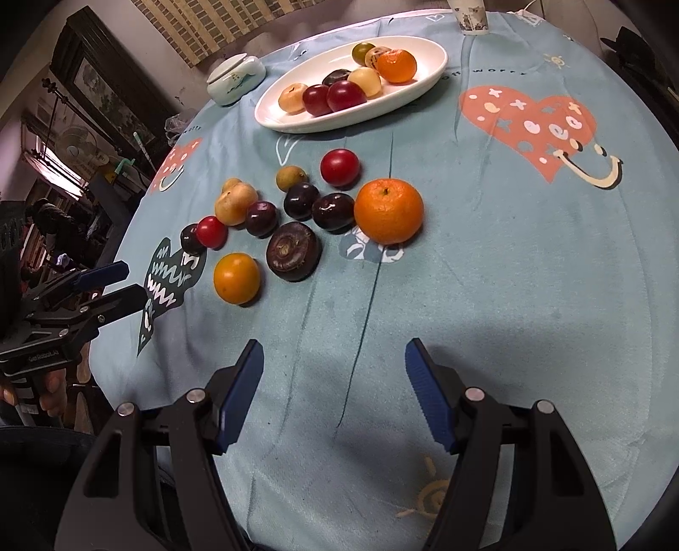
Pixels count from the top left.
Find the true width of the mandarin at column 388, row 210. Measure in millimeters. It measures about 43 millimeters.
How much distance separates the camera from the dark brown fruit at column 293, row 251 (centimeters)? The depth is 17.7 centimeters.
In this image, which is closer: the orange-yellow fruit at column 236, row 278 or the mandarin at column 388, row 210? Closer: the mandarin
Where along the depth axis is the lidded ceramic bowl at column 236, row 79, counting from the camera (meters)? It's roughly 0.381 meters from the lens.
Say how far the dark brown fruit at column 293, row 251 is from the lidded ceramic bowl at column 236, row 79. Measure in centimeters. Close to 46.0 centimeters.
